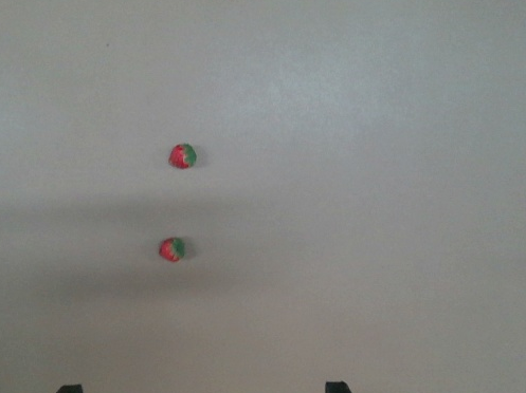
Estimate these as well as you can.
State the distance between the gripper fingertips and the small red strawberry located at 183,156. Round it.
Approx. 40 centimetres.
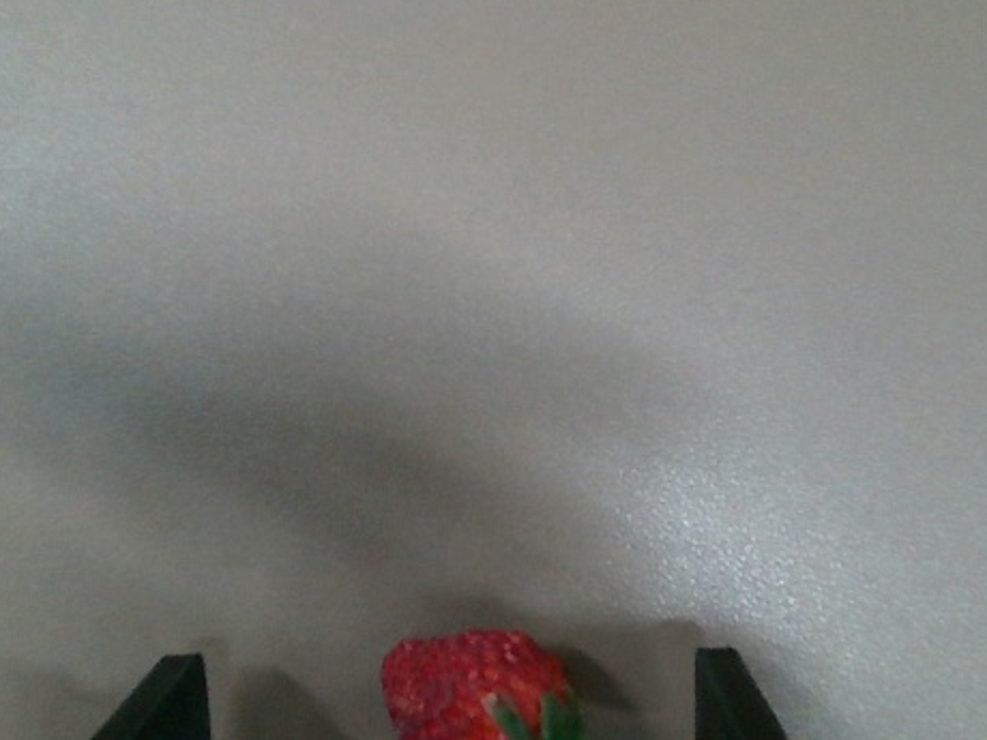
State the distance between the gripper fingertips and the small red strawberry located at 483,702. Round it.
Approx. 4 centimetres.
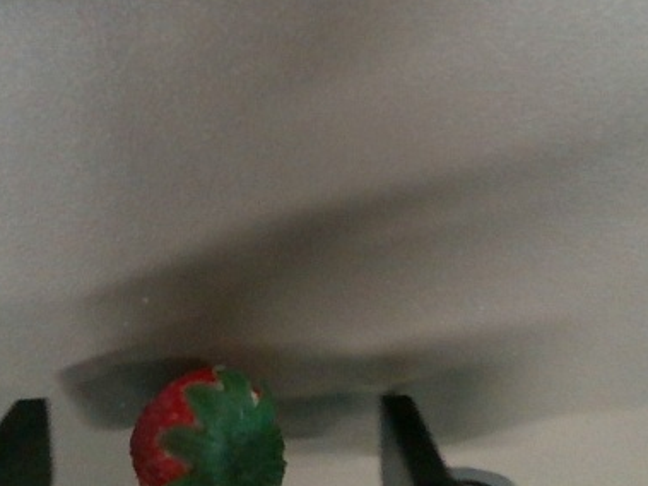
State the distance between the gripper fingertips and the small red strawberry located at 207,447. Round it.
Approx. 3 centimetres.
